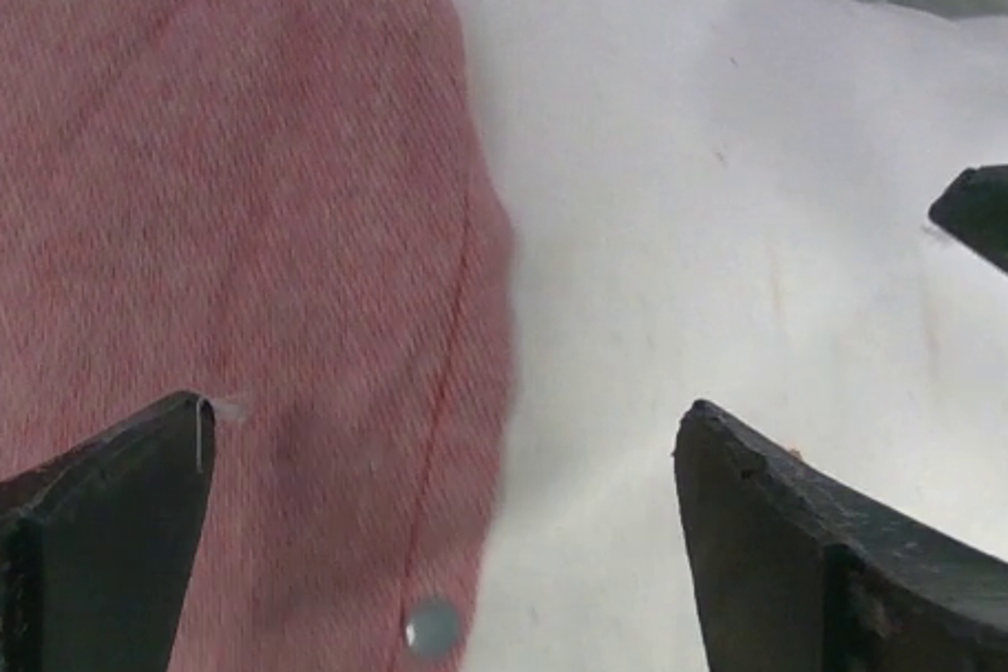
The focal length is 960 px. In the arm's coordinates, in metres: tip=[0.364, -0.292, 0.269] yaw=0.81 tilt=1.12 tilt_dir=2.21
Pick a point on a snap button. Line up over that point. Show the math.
Snap button: at (432, 624)
Going straight down, the gripper lands at: (381, 427)
Gap right in the picture ≈ 0.011 m
Gap up in the picture ≈ -0.038 m
Picture right, in the arm's axes = (cos(yaw), sin(yaw)) = (cos(0.81), sin(0.81)) = (0.689, 0.724)
Picture up, in the arm's axes = (-sin(yaw), cos(yaw)) = (-0.724, 0.689)
Move = gap right × picture right + gap up × picture up = 0.011 × (0.689, 0.724) + (-0.038) × (-0.724, 0.689) = (0.035, -0.018) m
New position = tip + move = (0.364, -0.292) + (0.035, -0.018) = (0.399, -0.310) m
Distance to move = √(0.035² + (-0.018)²) = 0.039 m
Lined up already (within 0.02 m)? 0.039 ≥ 0.02, so no
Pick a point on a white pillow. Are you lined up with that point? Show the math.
White pillow: at (732, 118)
Going straight down, the gripper lands at: (381, 427)
Gap right in the picture ≈ 0.092 m
Gap up in the picture ≈ 0.082 m
Picture right, in the arm's axes = (cos(yaw), sin(yaw)) = (cos(0.81), sin(0.81)) = (0.689, 0.724)
Picture up, in the arm's axes = (-sin(yaw), cos(yaw)) = (-0.724, 0.689)
Move = gap right × picture right + gap up × picture up = 0.092 × (0.689, 0.724) + 0.082 × (-0.724, 0.689) = (0.004, 0.123) m
New position = tip + move = (0.364, -0.292) + (0.004, 0.123) = (0.368, -0.169) m
Distance to move = √(0.004² + 0.123²) = 0.123 m
Lined up (within 0.02 m)? 0.123 ≥ 0.02, so no
